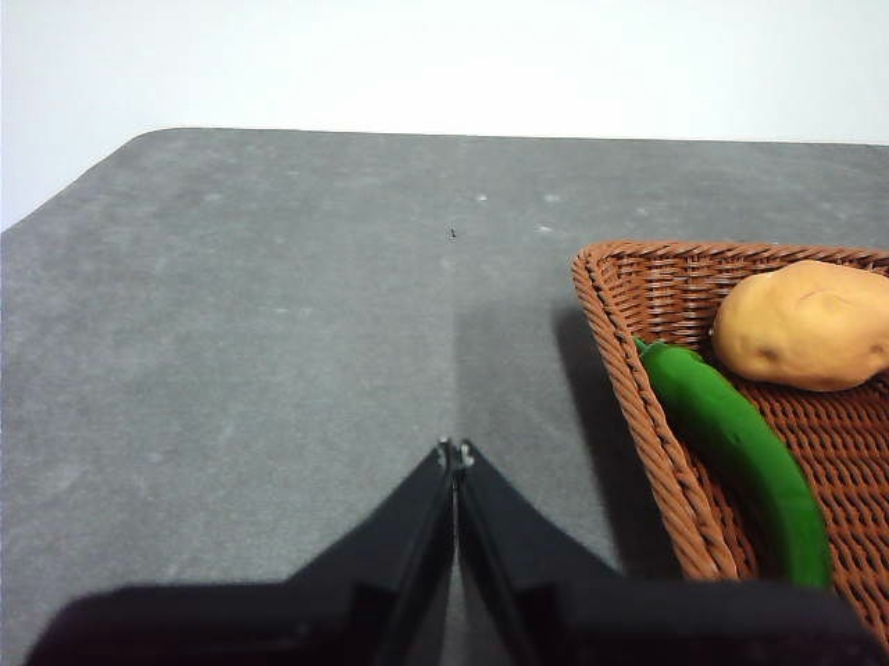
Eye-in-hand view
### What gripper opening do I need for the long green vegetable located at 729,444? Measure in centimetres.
Roughly 3.1 cm.

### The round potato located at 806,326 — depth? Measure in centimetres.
Roughly 29.6 cm.

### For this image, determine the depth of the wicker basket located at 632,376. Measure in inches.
Roughly 10.0 in.

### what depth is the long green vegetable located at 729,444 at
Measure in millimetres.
Roughly 259 mm.

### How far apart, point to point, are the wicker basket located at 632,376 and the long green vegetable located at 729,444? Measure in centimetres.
Roughly 5.0 cm.

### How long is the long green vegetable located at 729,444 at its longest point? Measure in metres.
Roughly 0.125 m.

